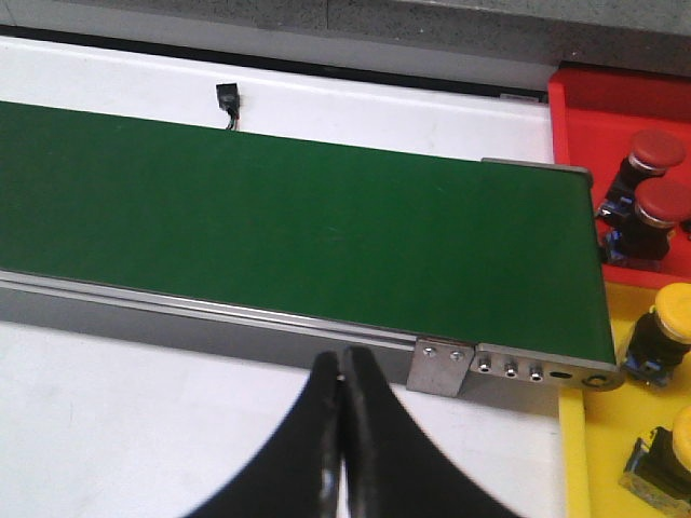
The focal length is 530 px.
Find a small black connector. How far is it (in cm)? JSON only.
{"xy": [227, 92], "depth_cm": 52.2}
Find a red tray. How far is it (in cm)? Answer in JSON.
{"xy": [600, 107], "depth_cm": 51.8}
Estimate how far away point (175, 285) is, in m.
0.319
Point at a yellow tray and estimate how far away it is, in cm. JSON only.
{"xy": [603, 423], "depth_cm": 33.7}
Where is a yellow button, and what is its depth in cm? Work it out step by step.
Location: (673, 301)
Endpoints: (673, 284), (673, 335)
Size in pixels = 335 - 284 = 51 px
True size ≈ 3.1 cm
Distance from the camera = focal length · true size / size in pixels = 530 · 3.1 / 51 = 32.2 cm
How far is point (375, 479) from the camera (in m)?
0.069
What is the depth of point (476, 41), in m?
0.485
